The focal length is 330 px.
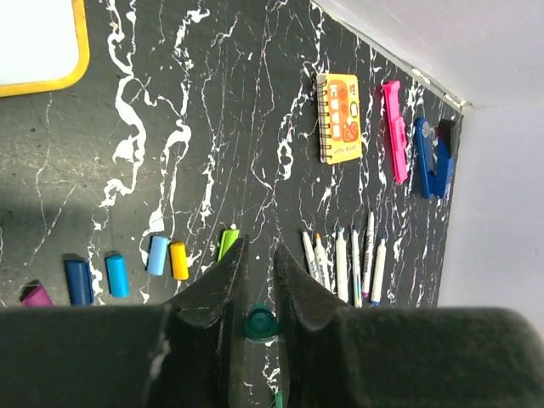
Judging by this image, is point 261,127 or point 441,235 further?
point 441,235

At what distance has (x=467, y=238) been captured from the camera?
73.8 centimetres

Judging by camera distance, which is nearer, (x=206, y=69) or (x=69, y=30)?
(x=69, y=30)

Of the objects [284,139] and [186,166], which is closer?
[186,166]

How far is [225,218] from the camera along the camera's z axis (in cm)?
32.0

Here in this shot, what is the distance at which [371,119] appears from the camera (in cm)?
47.8

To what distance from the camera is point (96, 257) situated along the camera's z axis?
0.24 metres

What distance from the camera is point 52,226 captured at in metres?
0.22

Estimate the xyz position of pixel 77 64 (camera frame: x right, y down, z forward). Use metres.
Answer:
(-0.111, -0.083, 0.194)

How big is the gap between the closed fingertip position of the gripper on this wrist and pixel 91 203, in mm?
153

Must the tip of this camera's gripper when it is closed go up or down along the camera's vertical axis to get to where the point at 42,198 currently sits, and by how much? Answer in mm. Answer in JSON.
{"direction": "up", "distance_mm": 24}

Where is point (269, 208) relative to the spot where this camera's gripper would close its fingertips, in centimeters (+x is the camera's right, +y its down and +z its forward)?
(0.6, -1.6, 20.9)

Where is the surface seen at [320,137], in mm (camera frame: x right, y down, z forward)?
(65, -82, 397)

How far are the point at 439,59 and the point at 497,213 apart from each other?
0.37 meters

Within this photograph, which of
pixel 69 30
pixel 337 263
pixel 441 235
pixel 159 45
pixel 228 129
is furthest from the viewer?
pixel 441 235

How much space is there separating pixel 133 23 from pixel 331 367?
10.92 inches

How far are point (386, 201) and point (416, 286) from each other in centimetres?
23.0

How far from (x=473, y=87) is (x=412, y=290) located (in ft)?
1.36

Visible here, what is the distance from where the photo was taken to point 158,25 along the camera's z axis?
0.844 feet

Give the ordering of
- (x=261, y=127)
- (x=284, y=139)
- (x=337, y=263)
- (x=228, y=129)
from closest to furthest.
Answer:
(x=228, y=129) → (x=261, y=127) → (x=284, y=139) → (x=337, y=263)

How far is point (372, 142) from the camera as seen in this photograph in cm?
48.6

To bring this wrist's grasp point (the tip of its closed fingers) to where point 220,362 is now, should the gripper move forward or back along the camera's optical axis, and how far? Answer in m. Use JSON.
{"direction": "back", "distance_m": 0.088}

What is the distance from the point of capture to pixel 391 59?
0.50m

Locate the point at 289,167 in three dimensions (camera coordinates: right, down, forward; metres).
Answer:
(0.026, -0.043, 0.373)

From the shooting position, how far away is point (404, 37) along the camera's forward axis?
1.552ft

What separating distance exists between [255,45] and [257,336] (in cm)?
29.0

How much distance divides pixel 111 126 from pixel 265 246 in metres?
0.19
